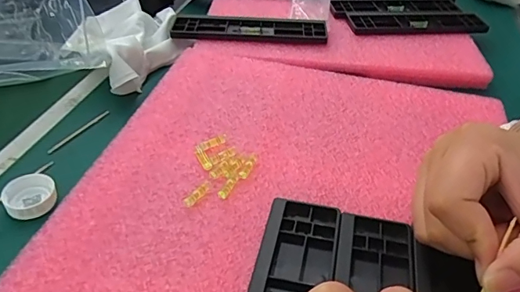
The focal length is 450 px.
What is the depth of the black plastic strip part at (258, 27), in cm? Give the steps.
Endpoints: (171, 26), (327, 32)
True size ≈ 16.4 cm
Apparent size = √((327 - 171)² + (32 - 26)²) = 156 px
Distance from the camera = focal length × true size / apparent size = 450 × 16.4 / 156 = 47.3 cm
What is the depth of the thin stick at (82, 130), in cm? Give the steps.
Endpoints: (47, 153), (109, 111)
True size ≈ 6.0 cm
Apparent size = √((109 - 47)² + (153 - 111)²) = 75 px
Distance from the camera = focal length × true size / apparent size = 450 × 6.0 / 75 = 36.0 cm
